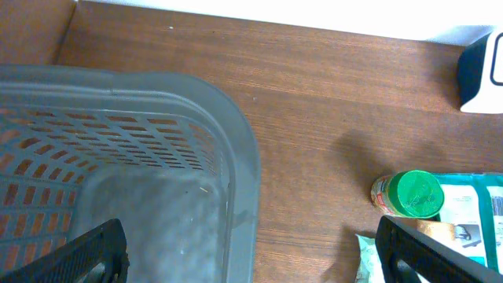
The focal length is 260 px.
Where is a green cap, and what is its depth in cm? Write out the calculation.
Position in the image: (416, 192)
Opposite edges: (415, 217), (418, 171)
Size in pixels = √((418 − 415)² + (217 − 171)²) = 46 px
Actual size ≈ 6.4 cm
Distance = focal length × actual size ÷ size in pixels = 260 × 6.4 ÷ 46 = 36.2 cm
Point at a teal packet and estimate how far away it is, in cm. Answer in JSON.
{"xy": [472, 208], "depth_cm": 41.2}
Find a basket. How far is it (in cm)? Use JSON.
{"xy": [130, 148], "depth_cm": 31.0}
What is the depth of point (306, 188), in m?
0.438
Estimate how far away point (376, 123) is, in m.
0.468
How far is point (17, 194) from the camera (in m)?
0.298
